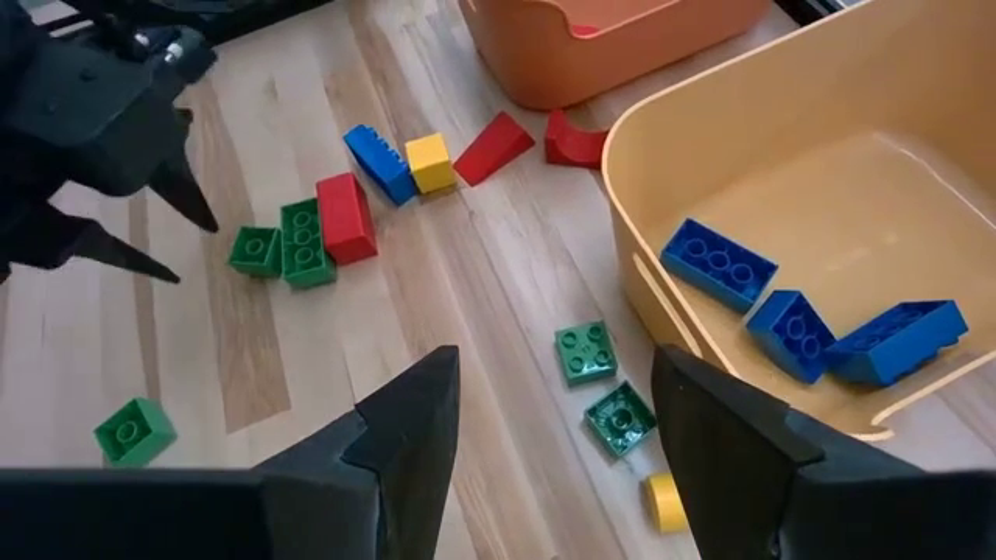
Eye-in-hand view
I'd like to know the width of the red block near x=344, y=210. About 0.035 m
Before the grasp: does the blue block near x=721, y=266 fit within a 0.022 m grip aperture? No
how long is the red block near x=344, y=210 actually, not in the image About 0.066 m
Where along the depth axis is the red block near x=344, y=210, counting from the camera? About 0.368 m
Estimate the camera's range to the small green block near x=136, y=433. About 0.324 m
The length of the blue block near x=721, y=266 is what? About 0.065 m
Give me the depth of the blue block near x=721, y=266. About 0.328 m
